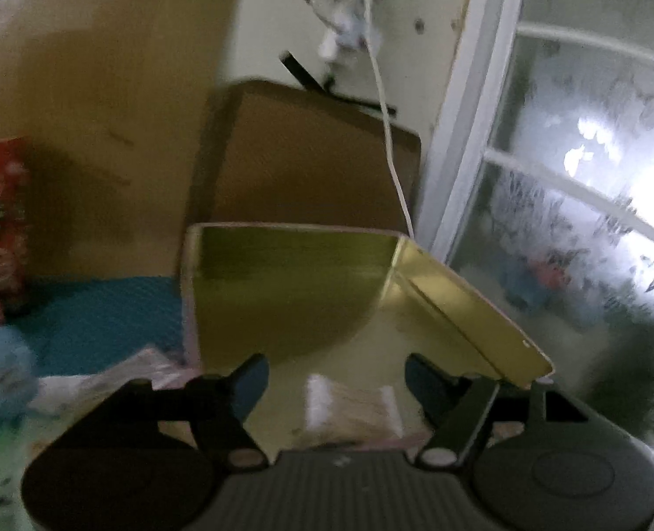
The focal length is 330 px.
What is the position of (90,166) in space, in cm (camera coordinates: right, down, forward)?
(-29.7, -12.8, 31.6)

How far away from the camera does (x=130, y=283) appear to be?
36.6 centimetres

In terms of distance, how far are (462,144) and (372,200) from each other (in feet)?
0.739

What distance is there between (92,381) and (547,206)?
63.2 cm

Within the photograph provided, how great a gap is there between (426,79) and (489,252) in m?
0.341

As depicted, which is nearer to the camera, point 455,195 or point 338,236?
point 338,236

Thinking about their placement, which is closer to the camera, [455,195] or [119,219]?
[119,219]

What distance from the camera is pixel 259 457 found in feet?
0.197

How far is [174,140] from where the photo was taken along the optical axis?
1.182ft

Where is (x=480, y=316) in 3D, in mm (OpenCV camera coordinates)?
(179, 59, 349)

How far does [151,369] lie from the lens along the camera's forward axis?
236mm

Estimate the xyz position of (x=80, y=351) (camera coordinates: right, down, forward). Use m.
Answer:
(-0.230, 0.075, 0.232)

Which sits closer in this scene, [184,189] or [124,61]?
[124,61]

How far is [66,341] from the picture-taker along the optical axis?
23.6 centimetres

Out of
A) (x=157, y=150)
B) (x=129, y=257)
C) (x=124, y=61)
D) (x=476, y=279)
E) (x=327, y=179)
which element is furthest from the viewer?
(x=476, y=279)

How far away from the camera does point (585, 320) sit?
0.388 metres

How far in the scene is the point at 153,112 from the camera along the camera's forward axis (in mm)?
329

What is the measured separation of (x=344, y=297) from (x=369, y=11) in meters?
0.375

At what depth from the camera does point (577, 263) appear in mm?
400

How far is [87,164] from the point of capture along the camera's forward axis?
0.312 meters

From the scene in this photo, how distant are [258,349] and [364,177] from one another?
31.5cm

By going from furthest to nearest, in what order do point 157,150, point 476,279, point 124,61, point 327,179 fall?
point 476,279
point 327,179
point 157,150
point 124,61

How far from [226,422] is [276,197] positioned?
0.400 meters
